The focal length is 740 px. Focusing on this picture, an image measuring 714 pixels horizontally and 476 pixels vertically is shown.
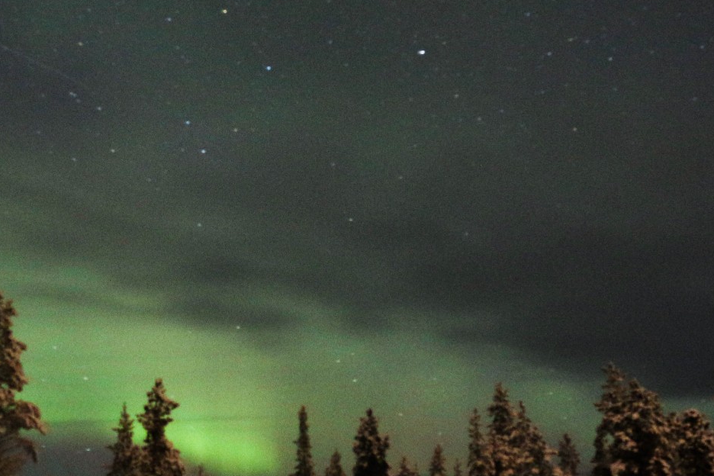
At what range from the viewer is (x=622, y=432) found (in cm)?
5525

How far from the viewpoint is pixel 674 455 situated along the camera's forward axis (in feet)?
178

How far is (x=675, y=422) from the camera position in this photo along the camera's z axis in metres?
46.6

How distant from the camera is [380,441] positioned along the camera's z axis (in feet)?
231

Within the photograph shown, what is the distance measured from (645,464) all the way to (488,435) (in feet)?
66.5

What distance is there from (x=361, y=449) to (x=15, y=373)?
134 feet

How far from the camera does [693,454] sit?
4309 cm

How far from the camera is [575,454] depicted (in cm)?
7390

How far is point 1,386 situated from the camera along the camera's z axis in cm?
3535

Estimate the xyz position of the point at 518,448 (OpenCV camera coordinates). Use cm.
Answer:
(1354, 1875, 7258)

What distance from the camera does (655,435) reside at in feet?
177

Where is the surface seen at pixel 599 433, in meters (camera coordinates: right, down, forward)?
(20.20, 16.88, 72.03)

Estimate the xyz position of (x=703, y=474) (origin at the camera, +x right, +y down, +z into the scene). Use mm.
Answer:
(16838, 11733, 42707)

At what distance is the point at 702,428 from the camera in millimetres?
43743
